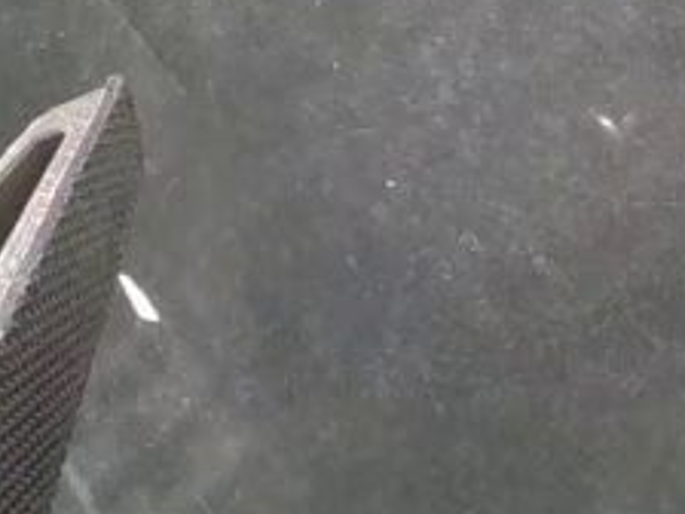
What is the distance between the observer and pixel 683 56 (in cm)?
23.5

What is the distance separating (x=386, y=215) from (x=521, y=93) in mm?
47

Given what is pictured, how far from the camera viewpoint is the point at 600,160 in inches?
9.42

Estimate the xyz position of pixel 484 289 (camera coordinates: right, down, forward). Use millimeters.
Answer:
(36, 8, 247)

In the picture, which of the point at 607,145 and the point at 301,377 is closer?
the point at 607,145

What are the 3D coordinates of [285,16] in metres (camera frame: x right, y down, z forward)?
(-0.016, -0.068, 0.280)

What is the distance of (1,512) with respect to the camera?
10.0cm

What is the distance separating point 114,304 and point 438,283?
0.313 feet

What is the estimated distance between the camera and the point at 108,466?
280mm

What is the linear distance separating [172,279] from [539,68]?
0.379 feet

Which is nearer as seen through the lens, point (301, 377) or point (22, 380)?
point (22, 380)

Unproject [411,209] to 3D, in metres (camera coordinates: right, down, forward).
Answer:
(0.018, -0.013, 0.257)

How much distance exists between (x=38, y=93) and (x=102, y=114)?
195 mm

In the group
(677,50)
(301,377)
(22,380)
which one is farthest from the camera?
(301,377)

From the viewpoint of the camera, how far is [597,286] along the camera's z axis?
236 mm

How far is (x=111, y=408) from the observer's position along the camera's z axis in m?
0.28

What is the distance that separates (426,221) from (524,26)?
57 millimetres

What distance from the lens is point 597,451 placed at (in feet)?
0.76

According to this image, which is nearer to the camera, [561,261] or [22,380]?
[22,380]

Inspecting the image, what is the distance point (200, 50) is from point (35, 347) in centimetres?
19.6

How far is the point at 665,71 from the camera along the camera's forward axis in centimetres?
23.6

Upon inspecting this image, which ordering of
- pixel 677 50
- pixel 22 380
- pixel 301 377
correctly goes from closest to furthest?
pixel 22 380 → pixel 677 50 → pixel 301 377

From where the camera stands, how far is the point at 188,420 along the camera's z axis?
273 millimetres
